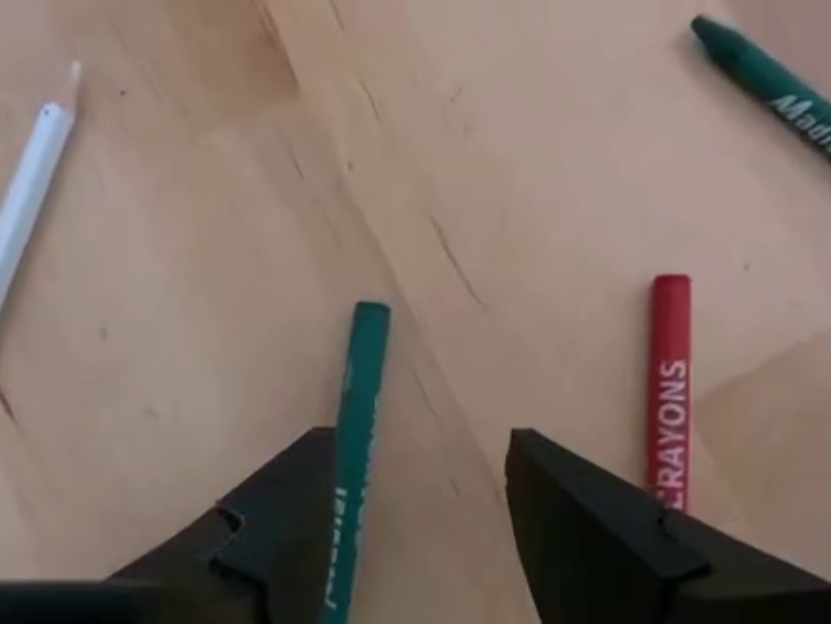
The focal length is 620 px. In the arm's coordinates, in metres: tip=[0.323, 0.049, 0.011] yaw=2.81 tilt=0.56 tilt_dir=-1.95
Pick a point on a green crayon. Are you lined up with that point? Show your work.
Green crayon: pixel (358, 457)
Going straight down, the gripper lands at: (415, 453)
Gap right in the picture: about -0.012 m
Gap up in the picture: about -0.001 m
Picture right, in the arm's axes = (cos(yaw), sin(yaw)) = (cos(2.81), sin(2.81)) = (-0.946, 0.326)
Picture up, in the arm's axes = (-sin(yaw), cos(yaw)) = (-0.326, -0.946)
Move = gap right * picture right + gap up * picture up = -0.012 * (-0.946, 0.326) + (-0.001) * (-0.326, -0.946) = (0.012, -0.003) m
Goal = tip + move = (0.323, 0.049) + (0.012, -0.003) = (0.335, 0.046) m
Distance to move = sqrt(0.012^2 + (-0.003)^2) = 0.012 m
Lined up (within 0.02 m)? 0.012 < 0.02, so yes
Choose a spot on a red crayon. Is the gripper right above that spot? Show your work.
Red crayon: pixel (670, 389)
Going straight down, the gripper lands at: (415, 453)
Gap right in the picture: about 0.055 m
Gap up in the picture: about 0.014 m
Picture right, in the arm's axes = (cos(yaw), sin(yaw)) = (cos(2.81), sin(2.81)) = (-0.946, 0.326)
Picture up, in the arm's axes = (-sin(yaw), cos(yaw)) = (-0.326, -0.946)
Move = gap right * picture right + gap up * picture up = 0.055 * (-0.946, 0.326) + 0.014 * (-0.326, -0.946) = (-0.057, 0.005) m
Goal = tip + move = (0.323, 0.049) + (-0.057, 0.005) = (0.266, 0.054) m
Distance to move = sqrt((-0.057)^2 + 0.005^2) = 0.057 m
Lined up (within 0.02 m)? 0.057 >= 0.02, so no
